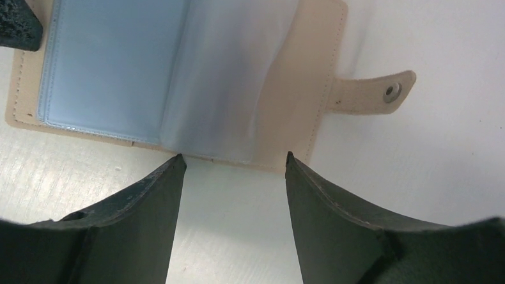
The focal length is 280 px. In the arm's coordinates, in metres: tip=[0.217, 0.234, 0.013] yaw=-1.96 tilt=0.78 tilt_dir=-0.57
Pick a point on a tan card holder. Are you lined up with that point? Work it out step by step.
Tan card holder: at (321, 60)
Going straight down, the gripper lands at: (232, 159)
Error right in the image ≈ 0.054 m
Error up in the image ≈ 0.057 m
Image right, in the arm's axes = (cos(yaw), sin(yaw)) = (cos(-1.96), sin(-1.96)) = (-0.379, -0.925)
Image up, in the arm's axes = (-sin(yaw), cos(yaw)) = (0.925, -0.379)
Move = error right × image right + error up × image up = 0.054 × (-0.379, -0.925) + 0.057 × (0.925, -0.379) = (0.032, -0.072) m
Goal = tip + move = (0.217, 0.234) + (0.032, -0.072) = (0.249, 0.162) m
Distance to move = √(0.032² + (-0.072)²) = 0.079 m
Lined up (within 0.02 m)? 0.079 ≥ 0.02, so no
